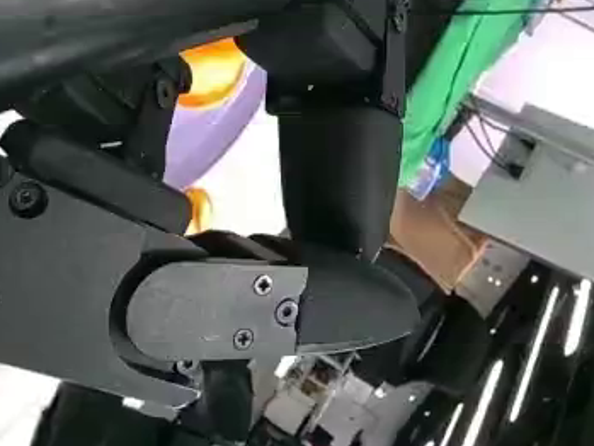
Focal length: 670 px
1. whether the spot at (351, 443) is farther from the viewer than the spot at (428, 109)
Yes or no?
Yes.
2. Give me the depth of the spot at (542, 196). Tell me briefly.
The spot at (542, 196) sits 4.8ft from the camera.
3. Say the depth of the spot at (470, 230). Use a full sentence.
From the viewpoint of this photo, the spot at (470, 230) is 4.7ft away.
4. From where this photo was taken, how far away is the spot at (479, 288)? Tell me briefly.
The camera depth at the spot at (479, 288) is 22.8ft.
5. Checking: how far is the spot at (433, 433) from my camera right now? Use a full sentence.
The distance between the camera and the spot at (433, 433) comes out to 21.0ft.
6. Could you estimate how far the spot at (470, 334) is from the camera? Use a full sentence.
Judging by eye, the spot at (470, 334) is 7.5ft from the camera.
